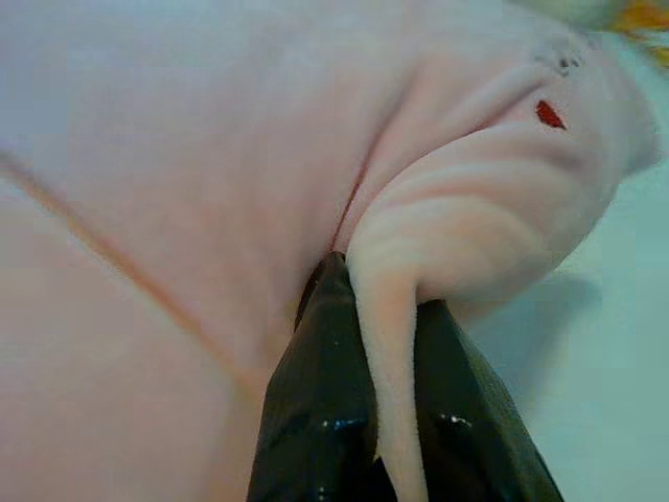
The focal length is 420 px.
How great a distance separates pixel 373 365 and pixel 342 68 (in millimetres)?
82

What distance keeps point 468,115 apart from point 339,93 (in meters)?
0.036

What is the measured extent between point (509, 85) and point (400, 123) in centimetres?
3.8

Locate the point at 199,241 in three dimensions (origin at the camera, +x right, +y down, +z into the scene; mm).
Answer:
(-30, -2, 92)

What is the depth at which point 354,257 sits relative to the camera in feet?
0.255

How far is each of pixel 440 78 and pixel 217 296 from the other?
83 millimetres

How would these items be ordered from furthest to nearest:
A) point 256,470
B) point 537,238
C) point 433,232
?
point 537,238
point 433,232
point 256,470

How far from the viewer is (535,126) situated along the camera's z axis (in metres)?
0.114

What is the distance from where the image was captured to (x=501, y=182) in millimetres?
98

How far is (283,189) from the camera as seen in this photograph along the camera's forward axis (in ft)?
0.327

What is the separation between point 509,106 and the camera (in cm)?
11.9

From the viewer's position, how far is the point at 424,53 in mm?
120

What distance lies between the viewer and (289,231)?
98mm

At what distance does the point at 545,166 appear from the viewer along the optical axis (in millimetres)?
108

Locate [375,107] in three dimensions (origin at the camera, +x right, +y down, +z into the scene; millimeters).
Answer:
(10, -36, 109)

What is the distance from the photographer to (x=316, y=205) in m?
0.100

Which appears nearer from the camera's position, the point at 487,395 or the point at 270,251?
the point at 487,395

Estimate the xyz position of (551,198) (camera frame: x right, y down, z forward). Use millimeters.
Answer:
(54, -13, 106)

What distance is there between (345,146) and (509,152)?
0.134 ft

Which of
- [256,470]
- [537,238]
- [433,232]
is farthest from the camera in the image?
[537,238]

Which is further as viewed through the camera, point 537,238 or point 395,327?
point 537,238

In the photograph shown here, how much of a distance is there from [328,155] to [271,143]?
1.4 centimetres
